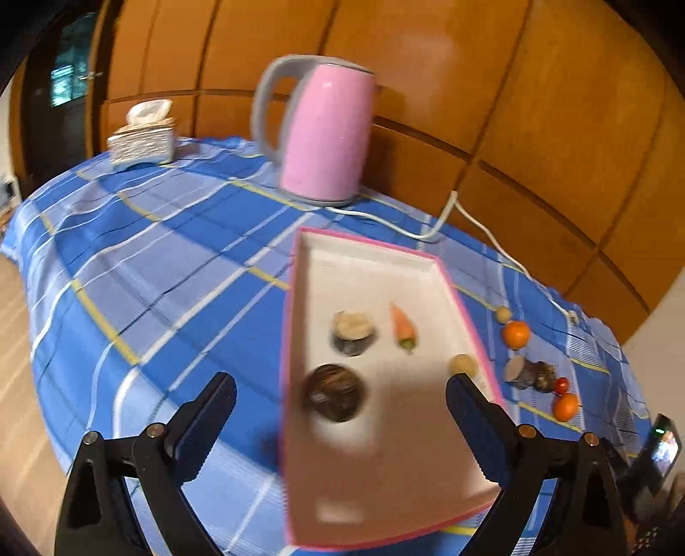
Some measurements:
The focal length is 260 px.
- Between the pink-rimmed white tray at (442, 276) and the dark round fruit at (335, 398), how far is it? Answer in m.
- 0.224 m
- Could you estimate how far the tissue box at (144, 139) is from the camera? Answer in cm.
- 38.5 cm
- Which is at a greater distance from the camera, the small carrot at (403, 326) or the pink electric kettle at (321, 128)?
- the pink electric kettle
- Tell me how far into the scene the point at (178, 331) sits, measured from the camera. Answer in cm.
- 19.8 cm
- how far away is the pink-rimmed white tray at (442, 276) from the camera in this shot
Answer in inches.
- 12.7 in
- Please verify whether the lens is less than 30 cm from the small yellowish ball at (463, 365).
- yes
